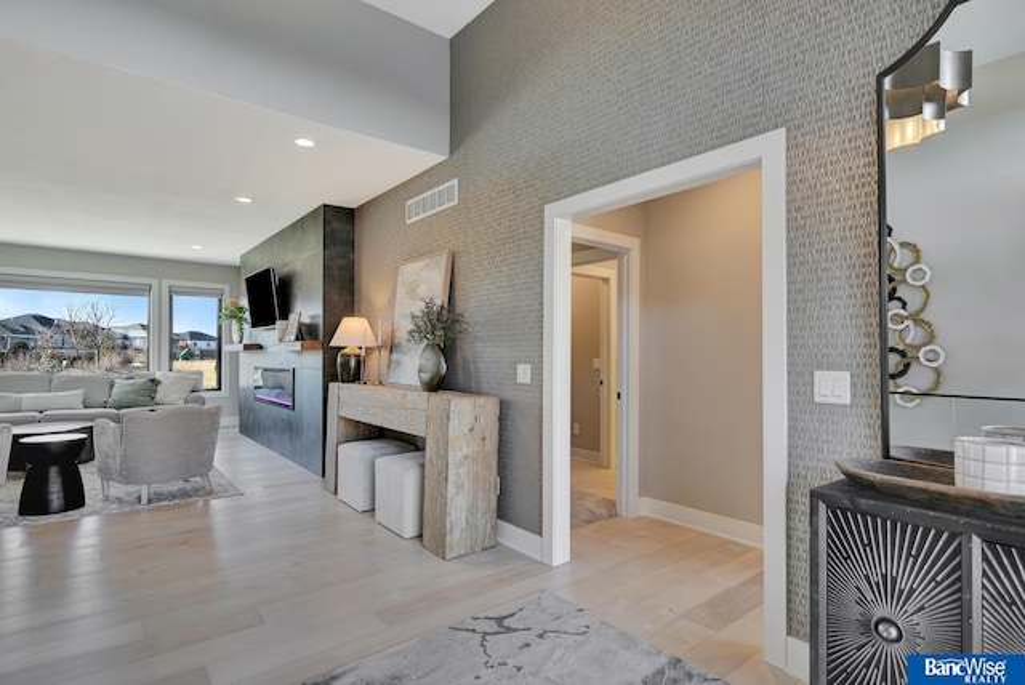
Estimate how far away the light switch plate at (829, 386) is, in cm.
190.2
